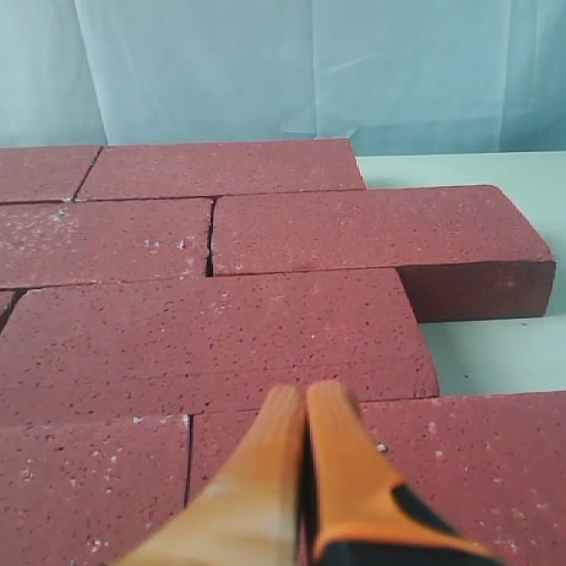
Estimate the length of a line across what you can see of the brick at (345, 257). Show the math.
Actual size ~ 23.1 cm
Edge pixels: (214, 263), (549, 250)
Size in the image = sqrt((549 - 214)**2 + (263 - 250)**2) = 335 px
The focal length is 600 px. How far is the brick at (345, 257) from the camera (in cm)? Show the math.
Depth = focal length * actual size / size in the image = 600 * 23.1 / 335 = 41.4 cm
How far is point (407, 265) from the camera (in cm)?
40.2
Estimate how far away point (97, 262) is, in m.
0.406
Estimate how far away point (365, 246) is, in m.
0.421
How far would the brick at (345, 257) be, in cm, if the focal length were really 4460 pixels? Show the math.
Depth = focal length * actual size / size in the image = 4460 * 23.1 / 335 = 307.5 cm
